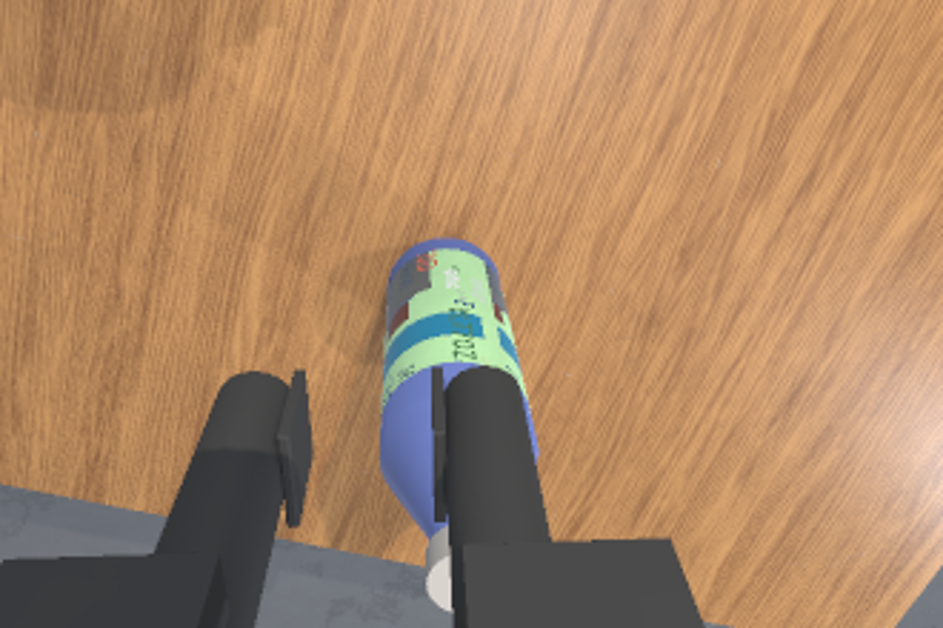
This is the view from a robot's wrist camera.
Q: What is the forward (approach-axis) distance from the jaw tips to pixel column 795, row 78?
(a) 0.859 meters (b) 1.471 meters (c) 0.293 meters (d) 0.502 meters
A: (c) 0.293 meters
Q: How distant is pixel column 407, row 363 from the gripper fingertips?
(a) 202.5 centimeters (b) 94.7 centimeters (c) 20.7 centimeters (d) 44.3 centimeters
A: (c) 20.7 centimeters
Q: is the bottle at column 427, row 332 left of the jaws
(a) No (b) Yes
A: (a) No
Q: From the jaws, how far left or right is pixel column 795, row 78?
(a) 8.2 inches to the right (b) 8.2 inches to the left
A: (a) 8.2 inches to the right
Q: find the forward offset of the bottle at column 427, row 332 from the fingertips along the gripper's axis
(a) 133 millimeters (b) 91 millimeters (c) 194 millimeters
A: (c) 194 millimeters
